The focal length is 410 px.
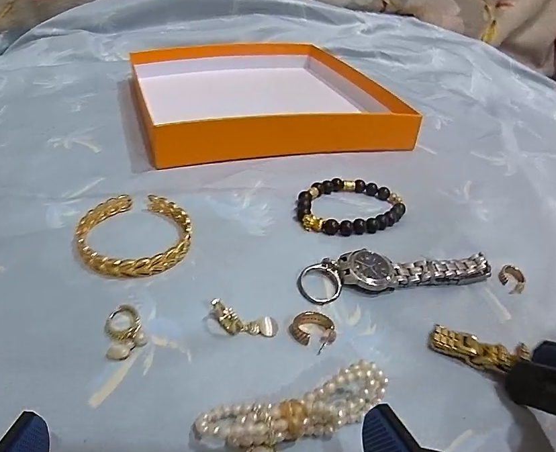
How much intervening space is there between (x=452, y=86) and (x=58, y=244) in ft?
1.635

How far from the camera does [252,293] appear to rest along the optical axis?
18.1 centimetres

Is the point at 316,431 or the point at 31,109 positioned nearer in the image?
the point at 316,431

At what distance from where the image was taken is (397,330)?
0.175 m

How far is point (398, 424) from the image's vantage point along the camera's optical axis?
9.8cm

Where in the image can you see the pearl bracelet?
(289, 418)

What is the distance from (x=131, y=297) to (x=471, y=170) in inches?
11.03

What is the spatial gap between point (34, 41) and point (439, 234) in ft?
1.826

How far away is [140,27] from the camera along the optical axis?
20.09 inches

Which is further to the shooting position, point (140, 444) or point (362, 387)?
point (362, 387)

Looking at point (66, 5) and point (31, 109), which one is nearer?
point (31, 109)

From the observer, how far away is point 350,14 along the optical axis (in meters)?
0.548

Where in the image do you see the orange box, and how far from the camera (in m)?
(272, 102), 0.370 m

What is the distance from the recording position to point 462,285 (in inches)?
8.06

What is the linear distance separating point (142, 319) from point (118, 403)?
4.0cm

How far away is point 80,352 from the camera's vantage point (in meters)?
0.145

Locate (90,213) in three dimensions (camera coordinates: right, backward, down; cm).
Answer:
(-10.0, -20.7, -0.9)

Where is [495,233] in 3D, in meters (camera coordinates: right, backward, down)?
(0.145, -0.248, -0.001)

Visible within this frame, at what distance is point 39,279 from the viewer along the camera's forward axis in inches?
6.77
